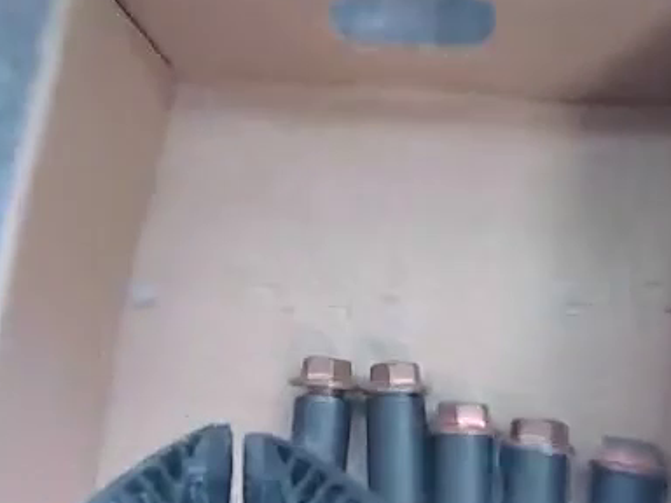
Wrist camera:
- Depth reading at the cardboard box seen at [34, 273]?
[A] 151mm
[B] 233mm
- [B]
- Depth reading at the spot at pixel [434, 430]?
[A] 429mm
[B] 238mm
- [B]
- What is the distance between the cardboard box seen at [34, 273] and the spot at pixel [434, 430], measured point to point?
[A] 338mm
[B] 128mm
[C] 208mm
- [B]
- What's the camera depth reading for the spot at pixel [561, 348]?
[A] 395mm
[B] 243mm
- [B]
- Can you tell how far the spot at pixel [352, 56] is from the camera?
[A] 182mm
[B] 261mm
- [B]
